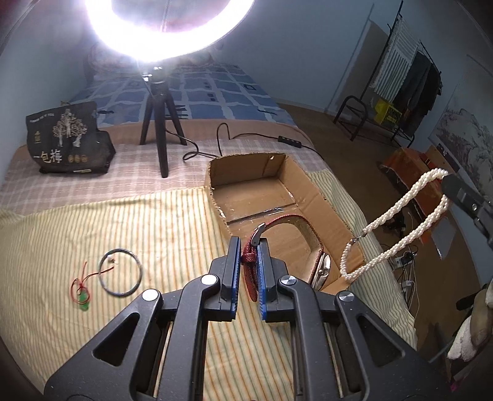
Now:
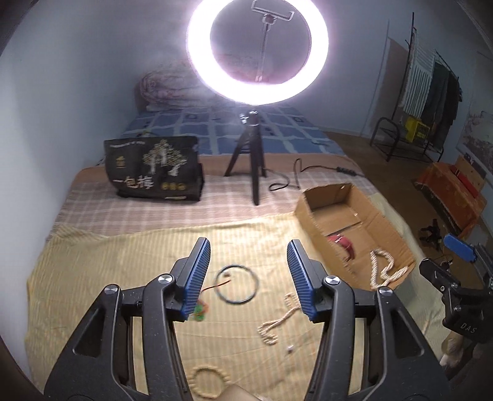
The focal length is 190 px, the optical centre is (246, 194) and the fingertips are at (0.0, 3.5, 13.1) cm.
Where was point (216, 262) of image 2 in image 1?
[104, 243]
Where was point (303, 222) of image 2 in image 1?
[210, 199]
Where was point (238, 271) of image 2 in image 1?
[123, 256]
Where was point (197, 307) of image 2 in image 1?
[81, 294]
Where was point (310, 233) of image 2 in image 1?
[215, 214]
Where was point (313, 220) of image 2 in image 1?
[212, 196]
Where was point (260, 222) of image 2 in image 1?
[158, 198]
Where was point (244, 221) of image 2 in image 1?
[141, 196]
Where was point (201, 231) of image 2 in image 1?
[97, 208]
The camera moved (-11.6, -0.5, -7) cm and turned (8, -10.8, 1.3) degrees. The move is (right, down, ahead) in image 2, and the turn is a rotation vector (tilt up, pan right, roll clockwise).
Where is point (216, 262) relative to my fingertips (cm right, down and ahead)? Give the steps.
Match in image 1: (104, 243)
Lens distortion: too large to triangulate
Estimated depth ~ 31.3 cm
Right of the camera ~ -5.3 cm
Down from the camera ~ 11.7 cm
Offset = (right, down, depth) - fingertips = (-5.3, 11.7, 31.3) - (0.0, 3.5, 13.1) = (-5.3, 8.2, 18.2) cm
Between the fingers? no
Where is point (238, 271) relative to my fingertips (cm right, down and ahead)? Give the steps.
Match in image 1: (123, 256)
Lens distortion: too large to triangulate
Estimated depth ~ 30.3 cm
Right of the camera ~ -1.5 cm
Down from the camera ~ 13.0 cm
Offset = (right, down, depth) - fingertips = (-1.5, 13.0, 30.3) - (0.0, 3.5, 13.1) = (-1.5, 9.5, 17.2) cm
Between the fingers? no
